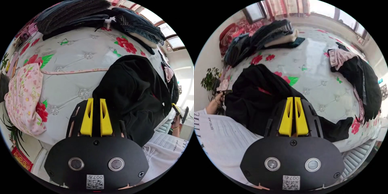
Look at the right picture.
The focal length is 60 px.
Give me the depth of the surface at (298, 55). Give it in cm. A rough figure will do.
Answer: 49 cm
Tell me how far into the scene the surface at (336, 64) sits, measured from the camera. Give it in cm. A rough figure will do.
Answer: 34 cm
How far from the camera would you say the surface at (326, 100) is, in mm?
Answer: 384 mm
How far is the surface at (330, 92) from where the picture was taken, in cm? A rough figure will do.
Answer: 39 cm
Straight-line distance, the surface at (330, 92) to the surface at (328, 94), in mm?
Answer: 32 mm
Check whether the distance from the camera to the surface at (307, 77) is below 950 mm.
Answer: yes
